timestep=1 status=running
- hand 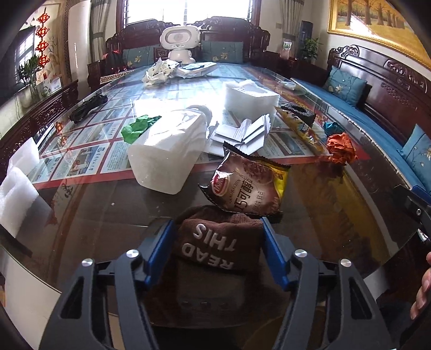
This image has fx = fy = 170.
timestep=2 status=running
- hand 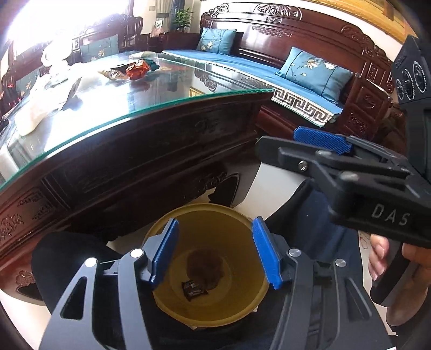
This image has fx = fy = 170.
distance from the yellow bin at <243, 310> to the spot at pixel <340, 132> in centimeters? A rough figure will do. 74cm
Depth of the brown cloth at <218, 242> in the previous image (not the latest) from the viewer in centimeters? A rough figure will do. 10cm
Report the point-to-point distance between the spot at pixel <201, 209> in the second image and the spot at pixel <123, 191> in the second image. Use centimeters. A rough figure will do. 19cm
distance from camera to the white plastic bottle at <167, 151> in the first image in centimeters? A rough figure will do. 12cm
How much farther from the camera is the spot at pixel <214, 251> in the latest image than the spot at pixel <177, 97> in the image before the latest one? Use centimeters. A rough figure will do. 18cm
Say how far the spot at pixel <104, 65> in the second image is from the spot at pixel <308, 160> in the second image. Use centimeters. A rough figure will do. 83cm
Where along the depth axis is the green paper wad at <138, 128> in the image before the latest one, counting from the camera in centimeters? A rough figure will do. 20cm
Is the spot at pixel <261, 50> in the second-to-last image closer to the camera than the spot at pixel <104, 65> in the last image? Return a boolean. false
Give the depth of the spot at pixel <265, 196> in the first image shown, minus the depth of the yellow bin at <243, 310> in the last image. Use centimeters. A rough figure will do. -12cm
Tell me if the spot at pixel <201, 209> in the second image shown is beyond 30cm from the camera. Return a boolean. true
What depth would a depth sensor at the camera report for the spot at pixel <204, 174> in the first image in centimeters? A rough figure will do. 18cm
